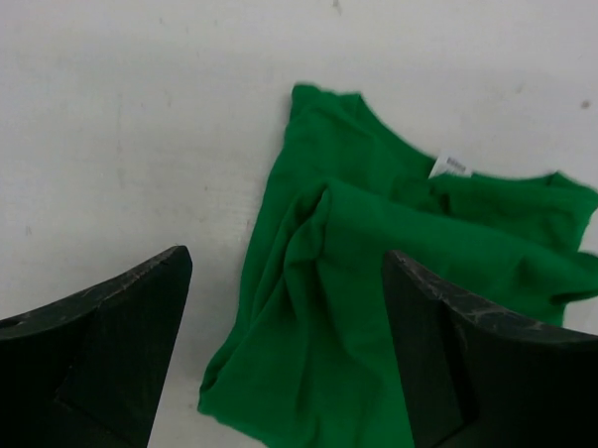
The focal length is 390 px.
Estimate the distance from the camera to the green cloth at (301, 374). Report lengths in millimetres. A rough figure will do. Write numbers in words. Answer: One hundred ninety-eight millimetres.
